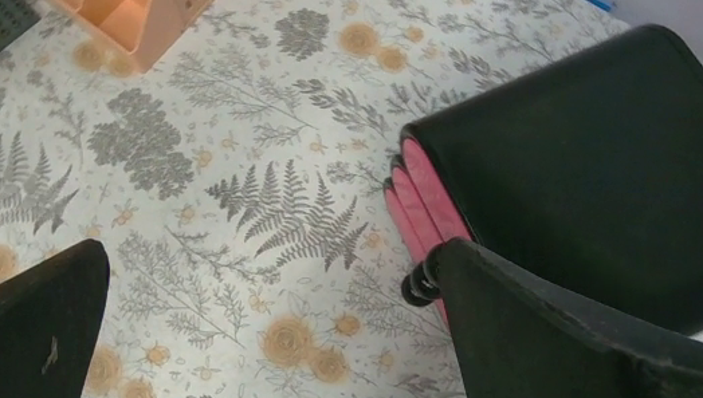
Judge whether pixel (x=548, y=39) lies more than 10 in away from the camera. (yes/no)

yes

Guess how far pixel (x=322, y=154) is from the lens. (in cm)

around 57.1 cm

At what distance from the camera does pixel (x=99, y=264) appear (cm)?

around 13.6 cm

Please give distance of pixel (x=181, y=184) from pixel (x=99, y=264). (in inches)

around 17.0 in

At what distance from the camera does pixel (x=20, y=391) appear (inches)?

around 3.7 in

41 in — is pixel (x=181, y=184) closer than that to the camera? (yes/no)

yes

